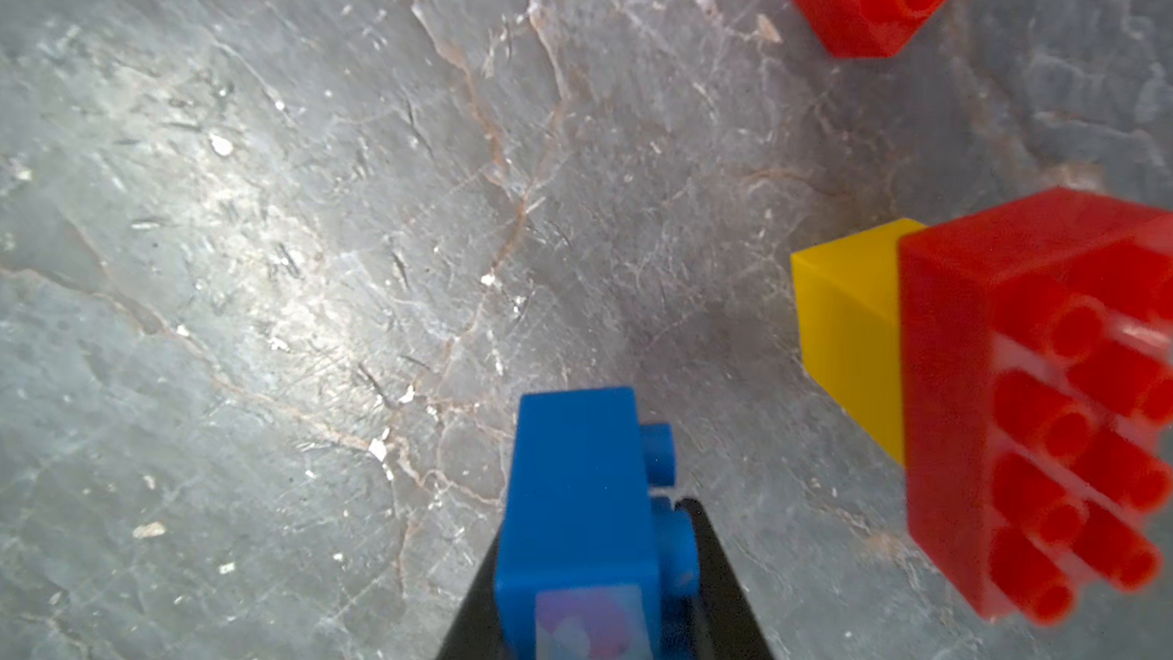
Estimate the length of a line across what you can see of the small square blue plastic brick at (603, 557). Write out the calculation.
True size ≈ 2.7 cm
Edges: (496, 566), (696, 550)
Size in the image = sqrt((696 - 496)^2 + (566 - 550)^2) = 201 px
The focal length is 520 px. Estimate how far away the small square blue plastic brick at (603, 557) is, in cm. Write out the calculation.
Distance = focal length * true size / size in the image = 520 * 2.7 / 201 = 7.0 cm
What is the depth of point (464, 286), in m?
0.118
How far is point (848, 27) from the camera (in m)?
0.103
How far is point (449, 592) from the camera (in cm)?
14.2
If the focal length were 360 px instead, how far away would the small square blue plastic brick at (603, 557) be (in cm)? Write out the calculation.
Distance = focal length * true size / size in the image = 360 * 2.7 / 201 = 4.8 cm
